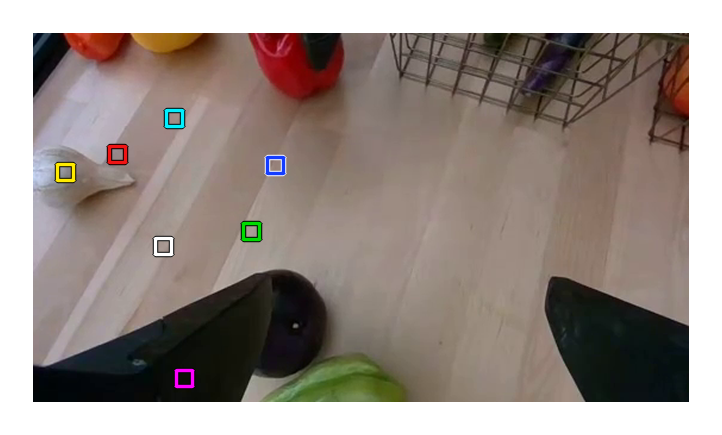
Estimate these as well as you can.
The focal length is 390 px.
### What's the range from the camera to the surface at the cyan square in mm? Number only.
344

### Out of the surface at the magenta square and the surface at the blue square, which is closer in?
surface at the magenta square

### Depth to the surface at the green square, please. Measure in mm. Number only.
306

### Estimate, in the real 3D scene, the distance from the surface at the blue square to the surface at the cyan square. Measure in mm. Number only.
105

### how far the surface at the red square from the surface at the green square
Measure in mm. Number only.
142

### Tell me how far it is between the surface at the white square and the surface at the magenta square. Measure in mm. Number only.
262

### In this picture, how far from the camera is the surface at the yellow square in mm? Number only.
282

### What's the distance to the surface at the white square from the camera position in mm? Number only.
303

